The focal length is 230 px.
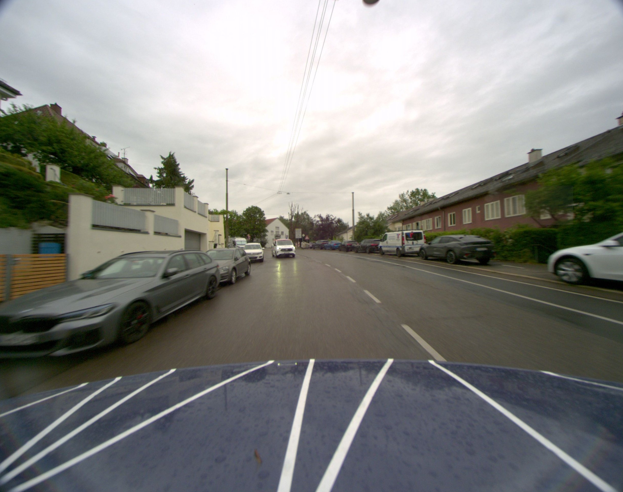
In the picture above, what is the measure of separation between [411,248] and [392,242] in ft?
6.08

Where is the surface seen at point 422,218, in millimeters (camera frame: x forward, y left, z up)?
(31758, -15245, 3804)

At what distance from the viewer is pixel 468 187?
27.3m

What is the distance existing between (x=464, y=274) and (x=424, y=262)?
4429 mm

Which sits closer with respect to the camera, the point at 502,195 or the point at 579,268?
the point at 579,268

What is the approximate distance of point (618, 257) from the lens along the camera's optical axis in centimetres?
531

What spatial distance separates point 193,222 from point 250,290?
879 centimetres

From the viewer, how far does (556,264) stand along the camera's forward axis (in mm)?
6683

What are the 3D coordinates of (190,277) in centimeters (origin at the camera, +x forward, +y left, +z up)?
(582, 301, -78)

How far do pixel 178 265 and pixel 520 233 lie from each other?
14715mm

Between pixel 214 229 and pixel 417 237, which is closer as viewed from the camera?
pixel 417 237

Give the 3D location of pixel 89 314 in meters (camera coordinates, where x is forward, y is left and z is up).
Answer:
(3.33, 3.16, -0.97)

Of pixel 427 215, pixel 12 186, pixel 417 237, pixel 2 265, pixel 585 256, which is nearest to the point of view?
pixel 2 265

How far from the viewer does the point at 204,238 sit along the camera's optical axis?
1722 cm

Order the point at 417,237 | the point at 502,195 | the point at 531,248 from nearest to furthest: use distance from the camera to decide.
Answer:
1. the point at 531,248
2. the point at 417,237
3. the point at 502,195

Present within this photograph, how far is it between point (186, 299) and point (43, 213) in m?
6.01

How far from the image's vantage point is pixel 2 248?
6.26 meters

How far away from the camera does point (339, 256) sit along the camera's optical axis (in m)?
21.6

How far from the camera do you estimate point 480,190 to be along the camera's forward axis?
2099cm

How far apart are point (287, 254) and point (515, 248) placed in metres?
17.4

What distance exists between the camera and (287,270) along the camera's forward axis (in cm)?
1414

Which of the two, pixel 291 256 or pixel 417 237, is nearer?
pixel 417 237

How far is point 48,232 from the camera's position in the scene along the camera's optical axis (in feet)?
22.8
